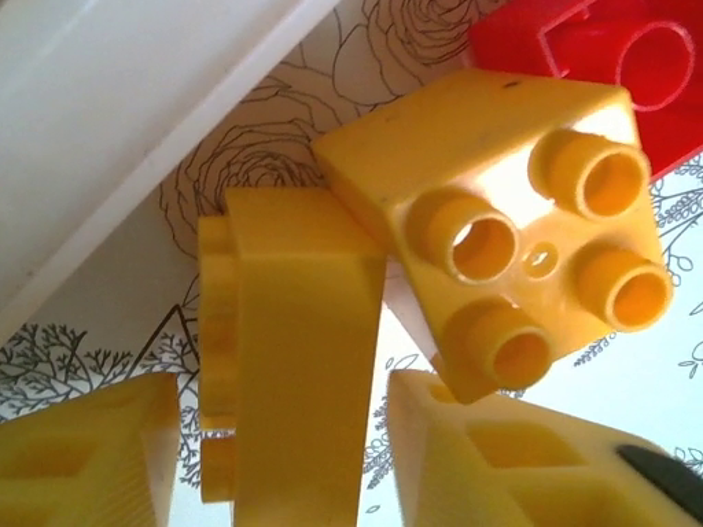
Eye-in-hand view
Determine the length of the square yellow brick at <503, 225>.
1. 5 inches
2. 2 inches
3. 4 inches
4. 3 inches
2
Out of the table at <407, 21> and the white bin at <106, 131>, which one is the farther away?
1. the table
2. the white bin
1
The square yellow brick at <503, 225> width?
1 inch
